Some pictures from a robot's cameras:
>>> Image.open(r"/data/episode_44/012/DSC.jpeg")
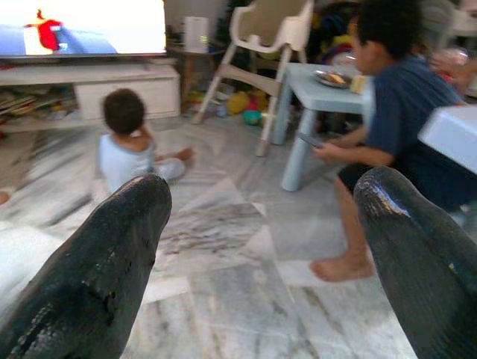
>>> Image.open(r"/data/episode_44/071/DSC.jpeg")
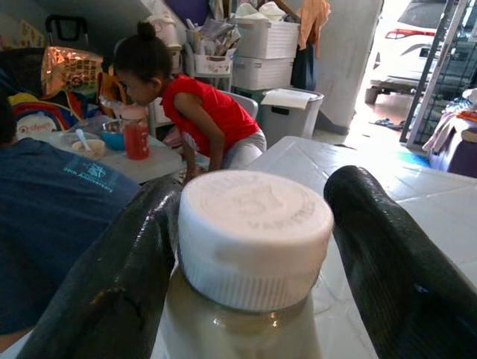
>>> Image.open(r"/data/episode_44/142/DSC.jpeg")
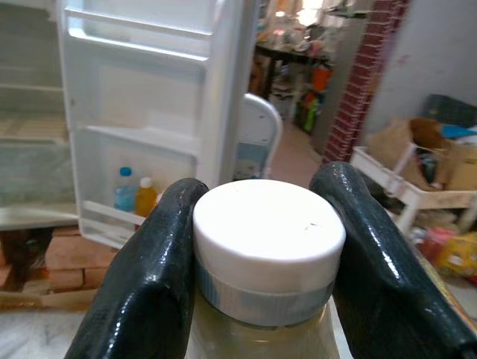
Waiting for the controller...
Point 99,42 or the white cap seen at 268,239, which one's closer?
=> white cap seen at 268,239
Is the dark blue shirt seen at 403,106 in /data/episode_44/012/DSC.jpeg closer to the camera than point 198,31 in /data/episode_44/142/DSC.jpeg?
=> no
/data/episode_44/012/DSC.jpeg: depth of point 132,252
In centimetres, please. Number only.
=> 7.1
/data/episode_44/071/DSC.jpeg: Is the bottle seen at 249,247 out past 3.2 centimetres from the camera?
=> yes
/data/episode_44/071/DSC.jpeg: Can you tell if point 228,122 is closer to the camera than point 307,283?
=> no
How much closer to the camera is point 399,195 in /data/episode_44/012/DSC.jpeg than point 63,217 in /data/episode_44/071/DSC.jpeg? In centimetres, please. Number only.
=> 41.6
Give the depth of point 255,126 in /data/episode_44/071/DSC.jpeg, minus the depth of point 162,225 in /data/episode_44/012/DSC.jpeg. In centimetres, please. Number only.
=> 92.6
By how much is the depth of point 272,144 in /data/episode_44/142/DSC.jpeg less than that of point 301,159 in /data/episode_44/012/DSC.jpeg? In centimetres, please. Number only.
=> 40.2
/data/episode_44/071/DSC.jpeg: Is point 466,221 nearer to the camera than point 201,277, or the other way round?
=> point 201,277
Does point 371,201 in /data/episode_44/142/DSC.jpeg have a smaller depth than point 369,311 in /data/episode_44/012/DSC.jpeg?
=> yes
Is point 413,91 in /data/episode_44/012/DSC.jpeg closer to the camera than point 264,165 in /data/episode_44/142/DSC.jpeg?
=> yes
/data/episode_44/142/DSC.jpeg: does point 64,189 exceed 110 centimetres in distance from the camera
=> no
